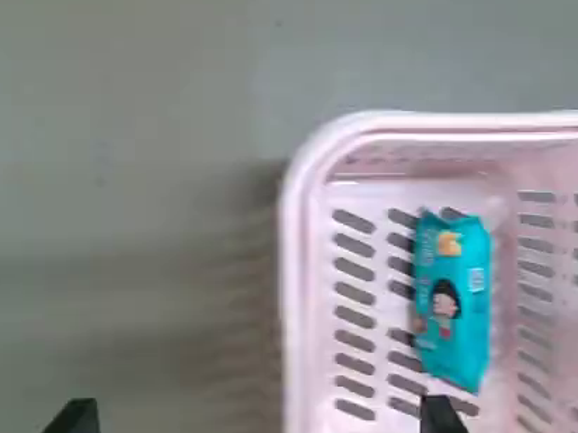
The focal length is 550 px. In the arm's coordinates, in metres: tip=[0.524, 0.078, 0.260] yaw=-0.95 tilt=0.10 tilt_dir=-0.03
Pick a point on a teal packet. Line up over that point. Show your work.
Teal packet: pixel (453, 242)
Spot straight below the gripper: (264, 269)
Error right in the picture ≈ 0.128 m
Error up in the picture ≈ 0.023 m
Picture right, in the arm's axes = (cos(yaw), sin(yaw)) = (cos(-0.95), sin(-0.95)) = (0.582, -0.813)
Picture up, in the arm's axes = (-sin(yaw), cos(yaw)) = (0.813, 0.582)
Move = error right × picture right + error up × picture up = 0.128 × (0.582, -0.813) + 0.023 × (0.813, 0.582) = (0.093, -0.091) m
Target = tip + move = (0.524, 0.078) + (0.093, -0.091) = (0.617, -0.013) m
Distance to move = √(0.093² + (-0.091)²) = 0.130 m
Lined up to begin with (within 0.02 m)? 0.130 ≥ 0.02, so no
